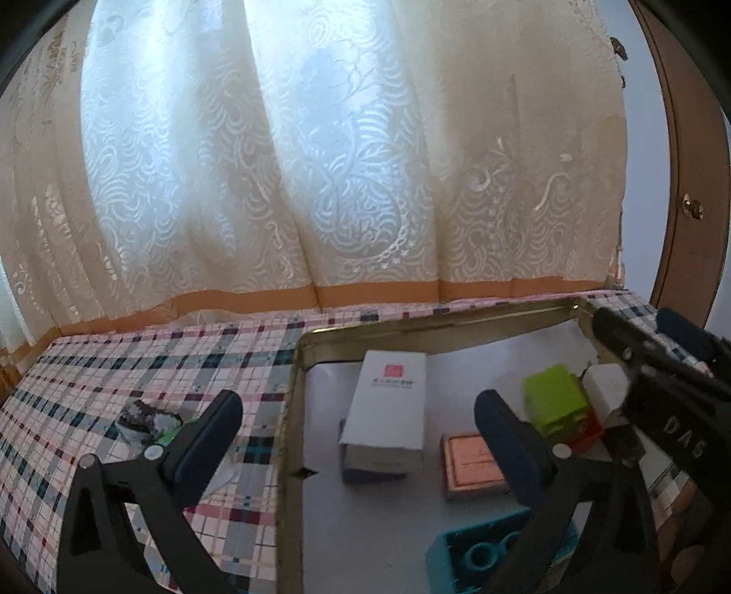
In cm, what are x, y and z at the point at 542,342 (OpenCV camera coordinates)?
(18.1, 2.8, 22.9)

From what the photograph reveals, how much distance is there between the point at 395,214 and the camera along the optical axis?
0.892ft

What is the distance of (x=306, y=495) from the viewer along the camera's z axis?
0.139m

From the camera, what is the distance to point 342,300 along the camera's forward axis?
0.335 metres

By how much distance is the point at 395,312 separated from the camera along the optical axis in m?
0.320

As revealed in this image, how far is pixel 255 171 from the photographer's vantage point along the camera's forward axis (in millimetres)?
235

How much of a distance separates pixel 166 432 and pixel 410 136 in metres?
0.328

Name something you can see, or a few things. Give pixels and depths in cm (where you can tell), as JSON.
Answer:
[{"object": "red brick", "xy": [587, 434]}, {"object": "tray", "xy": [292, 402], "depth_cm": 16.5}, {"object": "purple cube", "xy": [365, 473]}, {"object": "white box", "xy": [386, 402], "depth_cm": 14.5}, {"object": "green block", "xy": [555, 400], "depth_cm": 12.4}, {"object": "teal brick", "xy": [479, 553]}]

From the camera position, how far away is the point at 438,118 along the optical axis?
230mm

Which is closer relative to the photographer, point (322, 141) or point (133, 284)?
point (322, 141)

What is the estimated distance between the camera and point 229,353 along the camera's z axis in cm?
27.9

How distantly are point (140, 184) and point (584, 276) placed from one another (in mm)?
626

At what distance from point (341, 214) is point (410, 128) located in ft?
0.374

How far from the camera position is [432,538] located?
4.33 inches

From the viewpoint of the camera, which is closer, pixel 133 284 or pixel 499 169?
pixel 499 169

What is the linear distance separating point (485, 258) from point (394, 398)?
233 millimetres

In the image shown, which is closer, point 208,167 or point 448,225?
point 208,167

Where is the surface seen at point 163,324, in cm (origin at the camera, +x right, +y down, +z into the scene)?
(-28.3, 1.7, 33.7)
